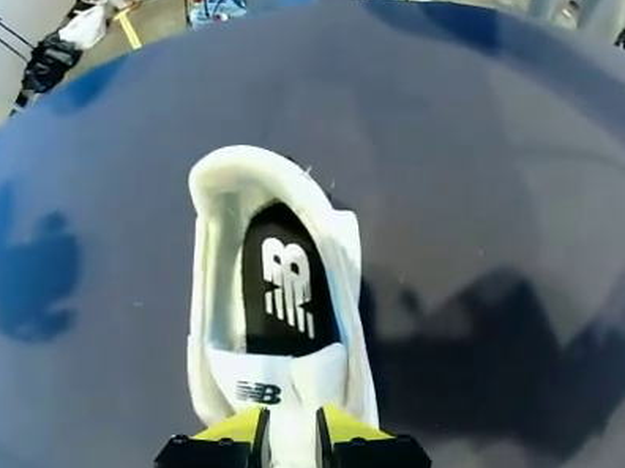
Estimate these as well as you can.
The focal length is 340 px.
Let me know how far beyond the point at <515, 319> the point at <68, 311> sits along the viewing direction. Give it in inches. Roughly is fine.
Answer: 2 in
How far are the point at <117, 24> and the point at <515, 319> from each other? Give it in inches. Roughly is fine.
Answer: 94 in
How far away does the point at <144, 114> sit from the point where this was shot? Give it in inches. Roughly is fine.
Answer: 12 in
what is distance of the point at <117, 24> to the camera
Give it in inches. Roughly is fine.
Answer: 61 in
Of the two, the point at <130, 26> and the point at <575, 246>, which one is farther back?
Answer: the point at <130, 26>
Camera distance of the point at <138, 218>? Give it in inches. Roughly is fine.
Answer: 10 in
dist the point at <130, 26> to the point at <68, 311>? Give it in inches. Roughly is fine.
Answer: 80 in
